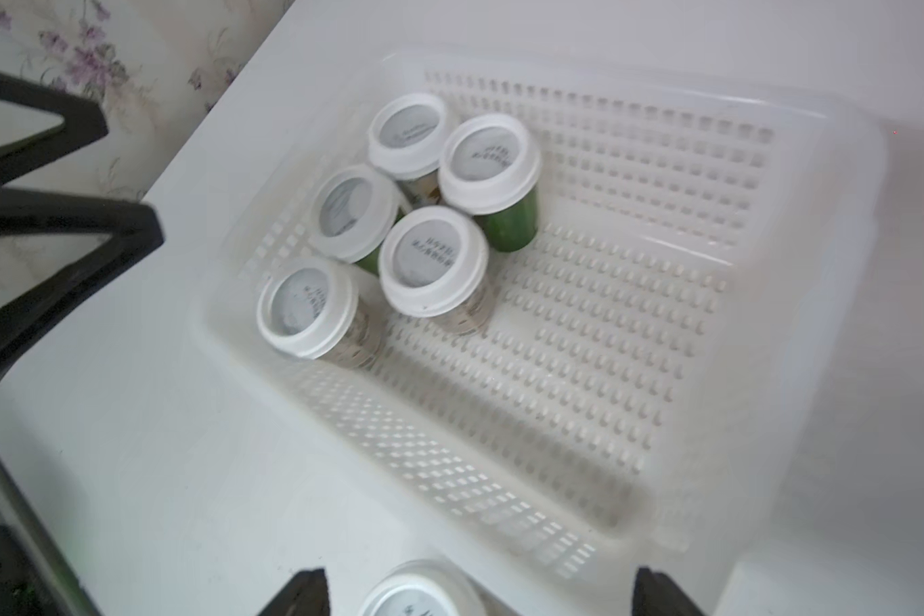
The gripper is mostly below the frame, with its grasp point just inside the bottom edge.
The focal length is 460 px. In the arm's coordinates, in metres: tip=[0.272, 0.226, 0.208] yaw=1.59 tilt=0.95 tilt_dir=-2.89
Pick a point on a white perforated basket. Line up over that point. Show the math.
White perforated basket: at (625, 320)
Spot straight below the gripper: (550, 587)
Offset right in the image ≈ 0.047 m
Offset up in the image ≈ 0.153 m
Image right, in the arm's axes = (cos(yaw), sin(yaw)) = (cos(1.59), sin(1.59)) = (-0.019, 1.000)
Image up, in the arm's axes = (-sin(yaw), cos(yaw)) = (-1.000, -0.019)
Move = offset right × image right + offset up × image up = 0.047 × (-0.019, 1.000) + 0.153 × (-1.000, -0.019) = (-0.154, 0.044) m
Goal = tip + move = (0.272, 0.226) + (-0.154, 0.044) = (0.118, 0.270) m
Length of the move = √((-0.154)² + 0.044²) = 0.160 m
Lined up before the move (within 0.02 m)? 0.160 ≥ 0.02, so no
